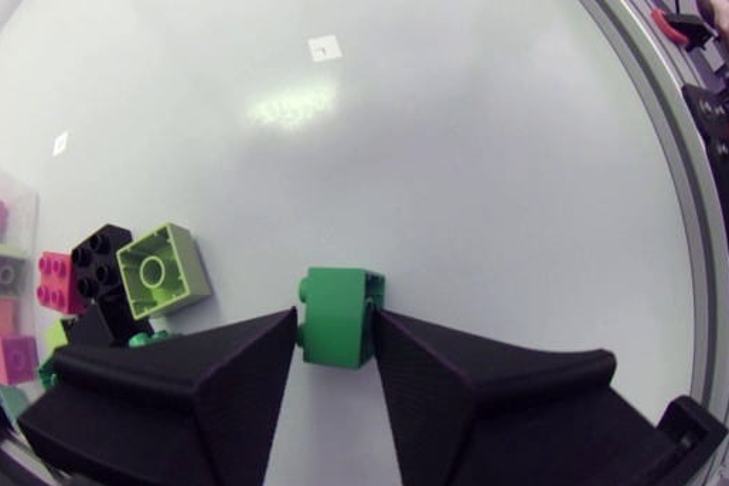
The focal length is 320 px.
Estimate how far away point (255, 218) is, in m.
0.139
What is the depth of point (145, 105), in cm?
15.9
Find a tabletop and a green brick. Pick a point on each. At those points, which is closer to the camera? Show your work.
Tabletop: at (462, 184), depth: about 13.5 cm
Green brick: at (346, 308), depth: about 9.8 cm
Depths: 9.8 < 13.5
Closer to the camera: green brick
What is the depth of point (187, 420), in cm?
3.5
